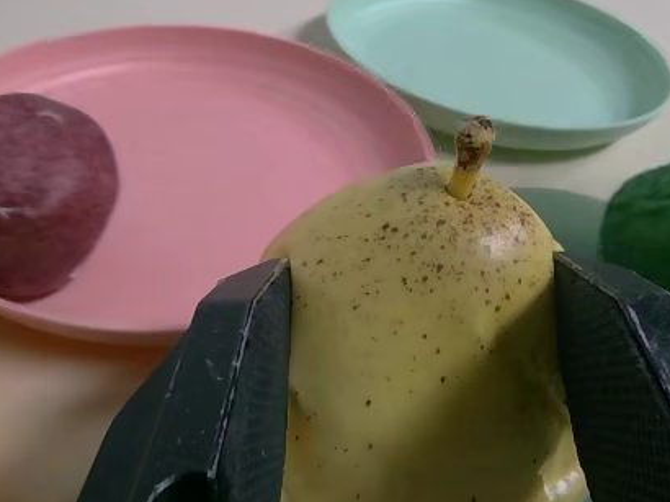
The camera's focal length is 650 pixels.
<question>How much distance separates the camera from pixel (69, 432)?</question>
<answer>17.3 cm</answer>
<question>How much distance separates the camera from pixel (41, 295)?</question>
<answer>19.1 cm</answer>
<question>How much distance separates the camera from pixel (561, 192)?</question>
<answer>27.6 cm</answer>
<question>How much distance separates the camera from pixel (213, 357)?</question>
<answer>7.2 cm</answer>
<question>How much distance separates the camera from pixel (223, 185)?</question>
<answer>25.4 cm</answer>
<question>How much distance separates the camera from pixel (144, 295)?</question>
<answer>20.3 cm</answer>
